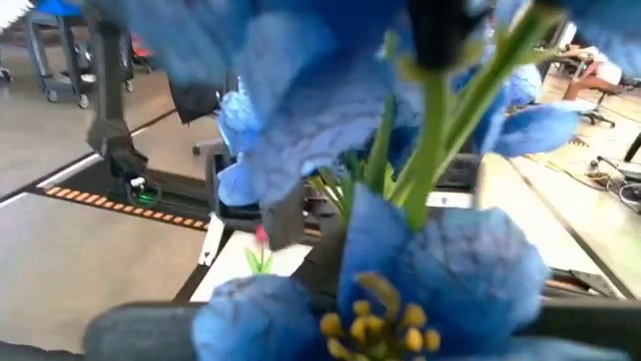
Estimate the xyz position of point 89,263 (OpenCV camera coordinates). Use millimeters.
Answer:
(-1043, 381, 1458)

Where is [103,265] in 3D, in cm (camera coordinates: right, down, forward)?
(-97.9, 39.0, 145.8)

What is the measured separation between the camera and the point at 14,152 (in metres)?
2.14

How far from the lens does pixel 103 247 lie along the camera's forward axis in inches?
60.98

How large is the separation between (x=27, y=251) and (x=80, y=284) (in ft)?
1.19

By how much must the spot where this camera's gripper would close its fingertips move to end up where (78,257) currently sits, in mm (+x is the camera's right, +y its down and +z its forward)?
(-1119, 341, 1368)

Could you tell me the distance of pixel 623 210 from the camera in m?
2.77

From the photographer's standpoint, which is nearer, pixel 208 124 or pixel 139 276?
pixel 139 276

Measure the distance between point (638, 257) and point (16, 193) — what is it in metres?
3.95

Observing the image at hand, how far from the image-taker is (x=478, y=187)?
0.19 metres

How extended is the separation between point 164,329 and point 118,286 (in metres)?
1.64

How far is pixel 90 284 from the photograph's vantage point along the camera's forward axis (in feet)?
4.49

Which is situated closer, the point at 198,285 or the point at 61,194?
the point at 198,285

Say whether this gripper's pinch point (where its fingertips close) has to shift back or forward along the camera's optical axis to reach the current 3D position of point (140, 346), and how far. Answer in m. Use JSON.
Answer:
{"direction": "back", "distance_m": 0.074}

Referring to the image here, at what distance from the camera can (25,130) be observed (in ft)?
7.92

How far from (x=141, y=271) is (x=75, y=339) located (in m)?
0.35

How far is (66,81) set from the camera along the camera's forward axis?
285.1 centimetres

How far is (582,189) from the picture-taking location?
3.04 metres

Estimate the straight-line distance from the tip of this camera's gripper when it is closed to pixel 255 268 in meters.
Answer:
0.47

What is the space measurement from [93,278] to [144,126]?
164.6 centimetres

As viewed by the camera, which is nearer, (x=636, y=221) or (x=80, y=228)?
(x=80, y=228)

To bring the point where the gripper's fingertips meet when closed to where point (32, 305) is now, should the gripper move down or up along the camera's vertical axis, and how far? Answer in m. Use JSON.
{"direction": "down", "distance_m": 0.473}

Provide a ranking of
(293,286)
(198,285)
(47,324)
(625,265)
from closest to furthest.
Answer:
1. (293,286)
2. (198,285)
3. (47,324)
4. (625,265)

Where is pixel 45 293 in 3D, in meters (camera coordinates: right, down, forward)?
(-1.113, 0.464, 1.305)

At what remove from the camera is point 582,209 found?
2702 mm

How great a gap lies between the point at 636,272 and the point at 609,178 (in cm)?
142.1

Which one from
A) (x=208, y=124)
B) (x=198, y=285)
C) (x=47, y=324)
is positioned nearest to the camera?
(x=198, y=285)
